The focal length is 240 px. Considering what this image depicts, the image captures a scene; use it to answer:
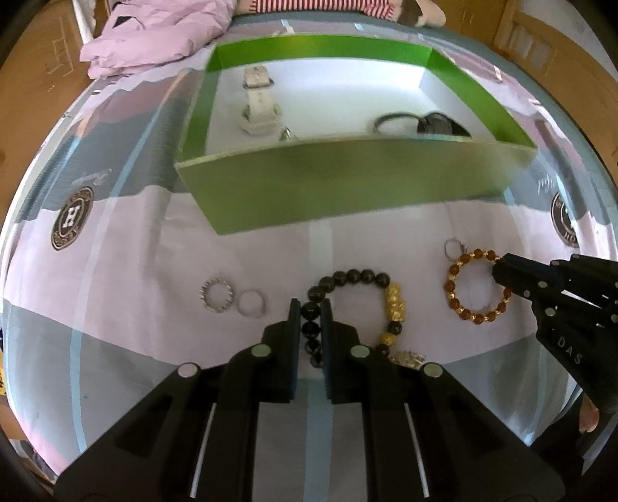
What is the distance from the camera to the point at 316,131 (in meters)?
0.196

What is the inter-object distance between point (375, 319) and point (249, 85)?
0.186 metres

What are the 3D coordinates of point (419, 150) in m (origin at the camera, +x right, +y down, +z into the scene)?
(0.059, -0.051, 0.110)

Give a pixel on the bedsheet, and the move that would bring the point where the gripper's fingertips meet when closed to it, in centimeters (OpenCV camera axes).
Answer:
(135,239), offset (-13.2, -3.9, 1.6)

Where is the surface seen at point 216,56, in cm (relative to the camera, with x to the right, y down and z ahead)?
(-9.3, -19.0, 17.0)

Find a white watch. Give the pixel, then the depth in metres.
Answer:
(258, 104), 0.155 metres

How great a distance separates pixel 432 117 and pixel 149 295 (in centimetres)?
27.9

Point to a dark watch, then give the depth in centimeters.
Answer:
(432, 123), 18.7 centimeters

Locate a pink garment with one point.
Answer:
[154, 34]

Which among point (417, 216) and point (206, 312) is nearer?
point (206, 312)

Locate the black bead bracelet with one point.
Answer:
[347,278]

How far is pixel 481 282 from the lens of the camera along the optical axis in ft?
0.463

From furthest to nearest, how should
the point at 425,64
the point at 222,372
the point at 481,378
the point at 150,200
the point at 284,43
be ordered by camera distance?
the point at 425,64
the point at 284,43
the point at 150,200
the point at 481,378
the point at 222,372

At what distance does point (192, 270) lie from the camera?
5.53 inches

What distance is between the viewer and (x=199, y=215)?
15.8 cm

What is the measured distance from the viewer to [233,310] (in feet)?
0.432

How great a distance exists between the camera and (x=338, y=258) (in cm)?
14.8

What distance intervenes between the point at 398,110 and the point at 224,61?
19.9cm

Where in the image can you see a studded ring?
(216, 295)

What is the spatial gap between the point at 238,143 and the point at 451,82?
251 millimetres

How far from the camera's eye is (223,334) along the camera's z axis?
0.411 ft

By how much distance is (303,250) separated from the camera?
0.491ft

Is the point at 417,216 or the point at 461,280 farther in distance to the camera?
the point at 417,216
